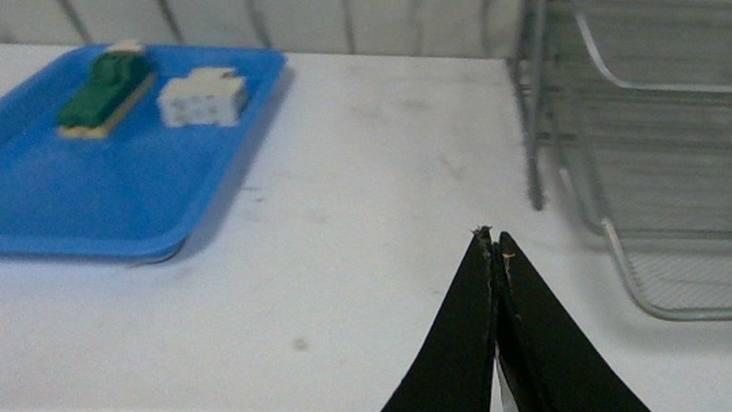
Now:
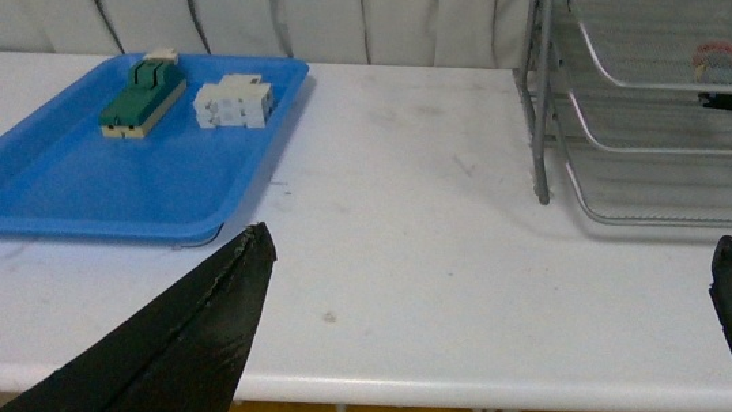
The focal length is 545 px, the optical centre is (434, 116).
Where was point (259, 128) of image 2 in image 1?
[230, 126]
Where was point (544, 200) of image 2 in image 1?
[538, 206]
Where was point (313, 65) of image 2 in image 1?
[292, 56]
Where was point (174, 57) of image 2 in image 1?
[140, 49]
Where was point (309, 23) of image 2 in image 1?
[287, 12]
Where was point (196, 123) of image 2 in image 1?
[162, 121]
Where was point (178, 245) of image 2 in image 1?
[136, 262]
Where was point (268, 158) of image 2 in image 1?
[240, 160]
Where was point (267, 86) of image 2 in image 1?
[239, 80]
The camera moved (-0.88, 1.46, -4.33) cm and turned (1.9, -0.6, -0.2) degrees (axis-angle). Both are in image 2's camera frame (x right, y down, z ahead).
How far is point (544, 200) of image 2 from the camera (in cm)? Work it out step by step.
Same point in image 1: (538, 206)
Lens distortion: small
With the camera's turn undone = (538, 206) rotated by (-1.9, 0.6, 0.2) degrees = (544, 225)
Parallax in y = 225 - 200 = 25 px
Pixels from centre = 225 - 116 = 109 px
Depth = (focal length × move down - pixels from centre × move ahead) / parallax = (545 × 1.46 - 109 × (-4.33)) / 25 = (795.7 - (-471.97)) / 25 = 1267.67 / 25 = 50.7 cm
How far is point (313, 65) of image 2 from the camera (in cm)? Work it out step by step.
Same point in image 1: (292, 56)
Lens distortion: small
With the camera's turn undone = (292, 56) rotated by (-1.9, 0.6, 0.2) degrees = (299, 74)
Parallax in x = 299 - 313 = -14 px
Pixels from centre = 299 - 434 = -135 px
Depth = (focal length × move right - pixels from centre × move ahead) / parallax = (545 × (-0.88) - (-135) × (-4.33)) / (-14) = (-479.6 - 584.55) / (-14) = -1064.15 / (-14) = 76.0 cm
